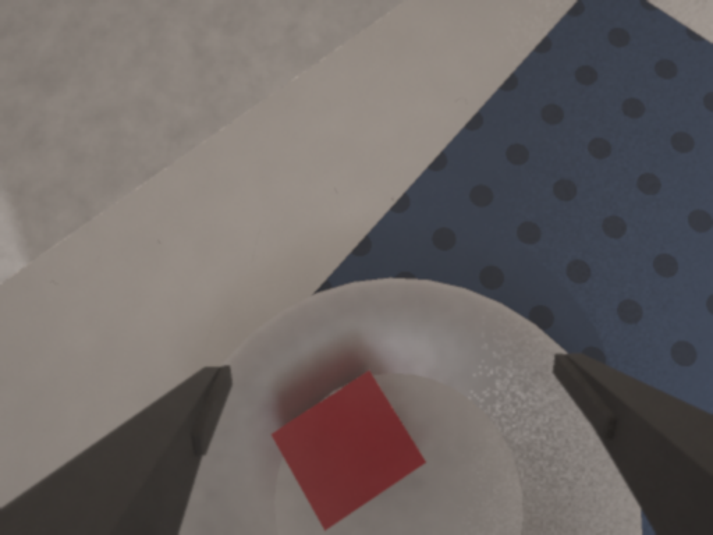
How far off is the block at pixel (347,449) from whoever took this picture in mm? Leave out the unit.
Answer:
182
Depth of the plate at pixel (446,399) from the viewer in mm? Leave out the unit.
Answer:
207
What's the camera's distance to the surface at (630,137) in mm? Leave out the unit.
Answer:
234
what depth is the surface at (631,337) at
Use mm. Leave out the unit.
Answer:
214
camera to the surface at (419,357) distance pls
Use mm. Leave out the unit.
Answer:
208
